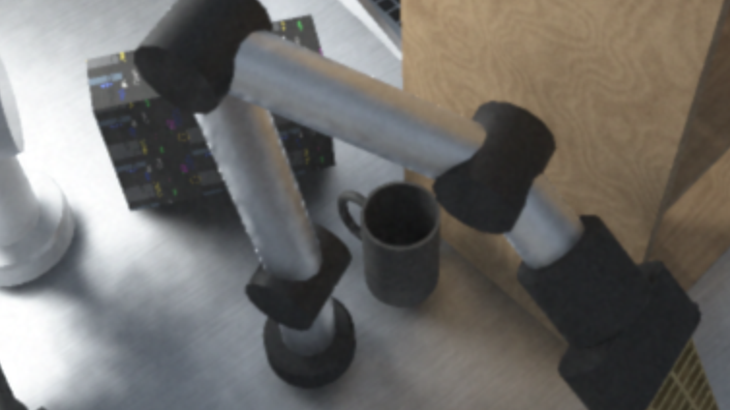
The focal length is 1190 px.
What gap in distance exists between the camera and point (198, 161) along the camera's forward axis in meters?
1.127

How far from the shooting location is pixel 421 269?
1.055m

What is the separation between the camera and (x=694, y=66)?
2.260 feet

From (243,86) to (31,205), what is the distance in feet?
1.428

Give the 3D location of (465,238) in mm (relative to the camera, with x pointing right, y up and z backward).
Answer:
(93, -31, -1102)

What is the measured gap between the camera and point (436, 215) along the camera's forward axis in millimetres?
1045

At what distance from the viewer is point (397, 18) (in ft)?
4.171

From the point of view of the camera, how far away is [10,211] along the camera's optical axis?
108.0cm

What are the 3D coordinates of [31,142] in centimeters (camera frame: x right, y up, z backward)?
(-33.5, 6.4, -121.9)

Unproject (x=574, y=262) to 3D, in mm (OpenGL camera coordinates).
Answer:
(137, -37, -783)

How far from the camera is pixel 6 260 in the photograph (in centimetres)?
110.8

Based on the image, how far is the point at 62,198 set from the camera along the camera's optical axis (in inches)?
44.96

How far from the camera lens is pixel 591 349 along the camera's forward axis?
0.809 m
